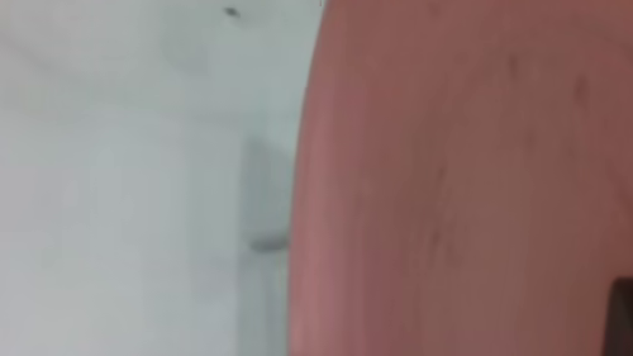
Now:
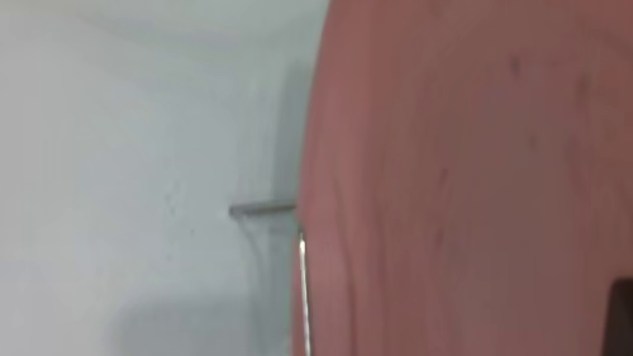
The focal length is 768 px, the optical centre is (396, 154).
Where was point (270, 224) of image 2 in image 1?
[282, 261]
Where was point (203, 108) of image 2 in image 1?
[224, 165]
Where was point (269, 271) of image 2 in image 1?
[282, 301]
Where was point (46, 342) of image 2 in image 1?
out of view
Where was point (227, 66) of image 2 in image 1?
[243, 129]
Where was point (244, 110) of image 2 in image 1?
[258, 166]
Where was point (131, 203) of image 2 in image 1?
[167, 246]
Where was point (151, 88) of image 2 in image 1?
[181, 149]
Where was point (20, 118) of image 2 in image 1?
[75, 178]
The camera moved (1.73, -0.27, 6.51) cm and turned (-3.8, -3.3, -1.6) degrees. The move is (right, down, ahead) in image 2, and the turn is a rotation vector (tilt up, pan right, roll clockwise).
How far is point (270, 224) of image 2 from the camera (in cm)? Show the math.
In image 1: (282, 261)
Lens distortion: small
With the camera's turn undone = (282, 261) rotated by (3.8, 3.3, 1.6) degrees = (325, 206)
Parallax in x = 325 - 270 = 55 px
Pixels from centre = 325 - 396 = -71 px
Depth = (focal length * move right - pixels from centre * move ahead) / parallax = (768 * 1.73 - (-71) * 6.51) / 55 = (1328.64 - (-462.21)) / 55 = 1790.85 / 55 = 32.6 cm
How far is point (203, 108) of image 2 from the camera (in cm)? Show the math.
In image 1: (224, 165)
Lens distortion: small
With the camera's turn undone = (224, 165) rotated by (3.8, 3.3, 1.6) degrees = (270, 110)
Parallax in x = 270 - 203 = 67 px
Pixels from centre = 270 - 396 = -126 px
Depth = (focal length * move right - pixels from centre * move ahead) / parallax = (768 * 1.73 - (-126) * 6.51) / 67 = (1328.64 - (-820.26)) / 67 = 2148.9 / 67 = 32.1 cm
